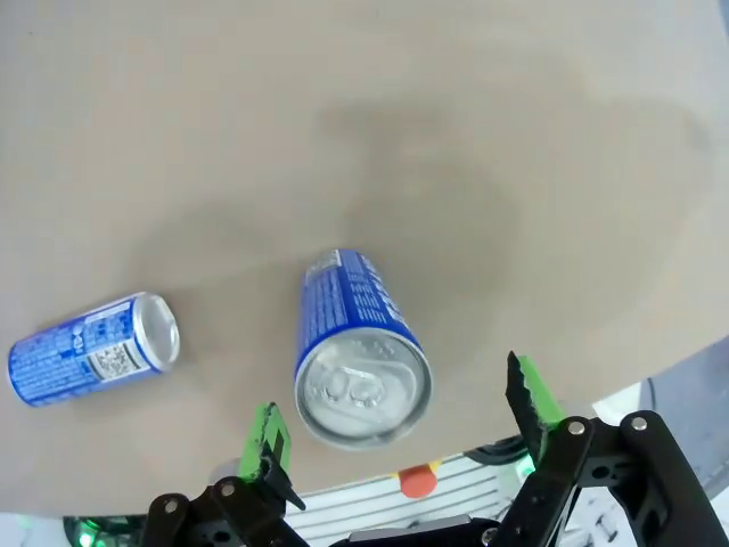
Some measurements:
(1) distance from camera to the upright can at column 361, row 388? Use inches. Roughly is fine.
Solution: 6 in
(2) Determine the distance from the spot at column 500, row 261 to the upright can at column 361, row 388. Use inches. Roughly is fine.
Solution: 7 in
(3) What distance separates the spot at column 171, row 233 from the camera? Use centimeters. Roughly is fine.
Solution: 24 cm
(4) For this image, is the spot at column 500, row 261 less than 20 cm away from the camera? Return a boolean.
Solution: false
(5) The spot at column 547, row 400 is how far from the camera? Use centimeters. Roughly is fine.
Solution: 11 cm
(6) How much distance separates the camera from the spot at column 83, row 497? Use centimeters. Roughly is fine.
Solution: 30 cm
